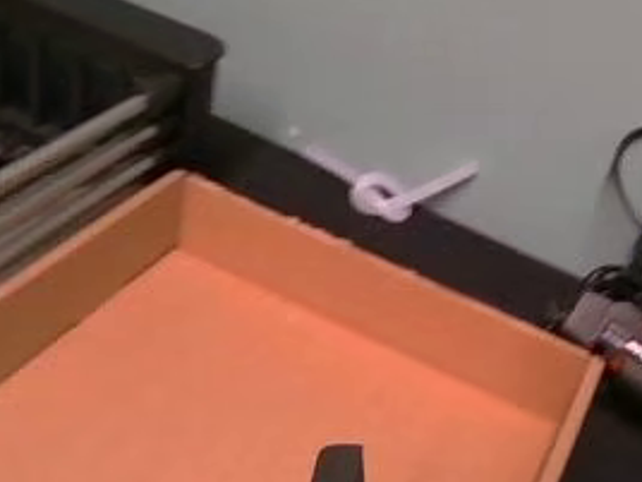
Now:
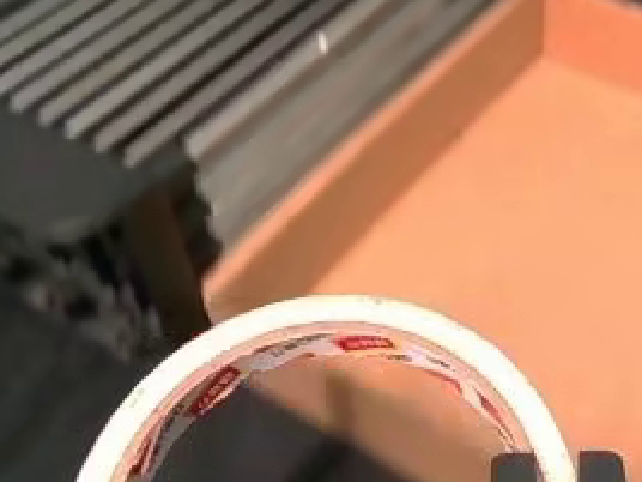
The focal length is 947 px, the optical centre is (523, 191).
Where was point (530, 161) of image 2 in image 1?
[146, 352]
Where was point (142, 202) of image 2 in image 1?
out of view
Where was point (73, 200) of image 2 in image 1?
out of view
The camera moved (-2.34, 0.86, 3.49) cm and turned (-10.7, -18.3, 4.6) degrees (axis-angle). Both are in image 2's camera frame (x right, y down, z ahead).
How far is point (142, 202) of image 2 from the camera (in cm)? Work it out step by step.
Match in image 1: out of view, so can't triangulate
Depth by eye ≈ 23.6 cm
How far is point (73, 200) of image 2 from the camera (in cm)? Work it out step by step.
Match in image 1: out of view, so can't triangulate
Depth by eye ≈ 23.1 cm
